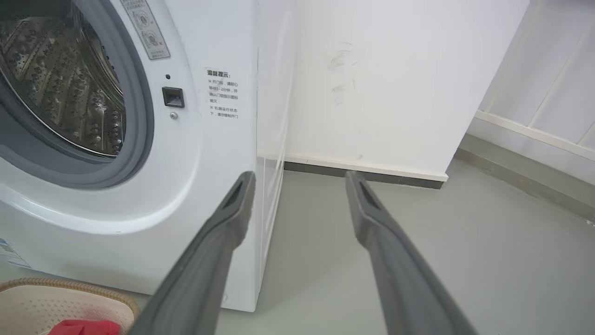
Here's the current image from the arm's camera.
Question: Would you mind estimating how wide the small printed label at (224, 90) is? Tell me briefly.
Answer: Around 1.3 inches across.

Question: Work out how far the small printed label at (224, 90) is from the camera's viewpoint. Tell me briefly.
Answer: Roughly 9.2 inches.

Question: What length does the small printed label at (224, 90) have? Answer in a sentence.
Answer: I'd put the small printed label at (224, 90) at 1.8 inches.

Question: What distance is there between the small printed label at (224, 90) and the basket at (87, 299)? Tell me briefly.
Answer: Around 18.1 inches, point to point.

